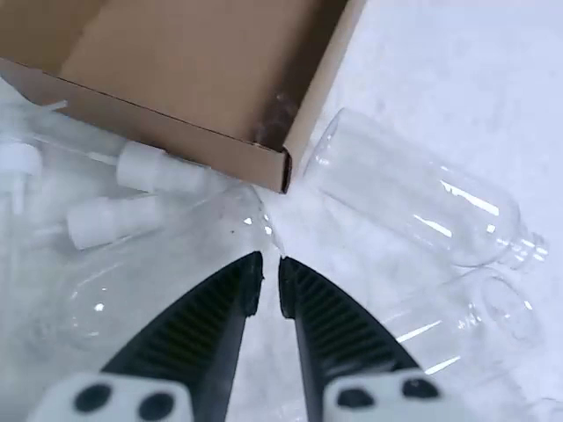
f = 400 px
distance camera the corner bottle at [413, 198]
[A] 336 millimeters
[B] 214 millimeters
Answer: B
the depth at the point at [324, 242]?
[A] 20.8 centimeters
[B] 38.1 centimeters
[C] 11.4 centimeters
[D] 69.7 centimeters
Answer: A
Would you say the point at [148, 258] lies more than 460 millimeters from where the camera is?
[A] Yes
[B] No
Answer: B
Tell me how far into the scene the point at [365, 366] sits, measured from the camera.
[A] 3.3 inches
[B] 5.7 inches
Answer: A
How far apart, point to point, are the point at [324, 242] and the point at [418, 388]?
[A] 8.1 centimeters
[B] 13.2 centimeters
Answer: B
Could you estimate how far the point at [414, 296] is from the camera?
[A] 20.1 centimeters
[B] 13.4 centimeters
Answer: A
